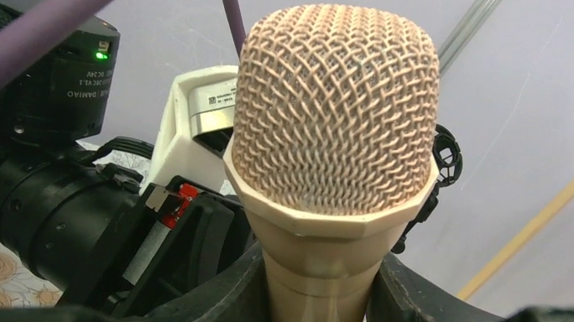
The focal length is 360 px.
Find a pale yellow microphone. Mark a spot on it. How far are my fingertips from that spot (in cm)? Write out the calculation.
Where the fingertips would meet: at (318, 245), depth ≈ 14.9 cm
Pale yellow microphone: at (333, 170), depth ≈ 7.0 cm
Ahead = object depth - fingertip depth = 7.0 - 14.9 = -7.9 cm
Right of the fingertips ≈ 0.3 cm
Down from the fingertips ≈ -2.4 cm
Total distance = √(ahead² + right² + down²) = √((-7.9)² + 0.3² + (-2.4)²) = 8.3 cm
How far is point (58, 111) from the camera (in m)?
0.160
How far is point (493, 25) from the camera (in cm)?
75.0
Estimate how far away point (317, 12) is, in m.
0.071
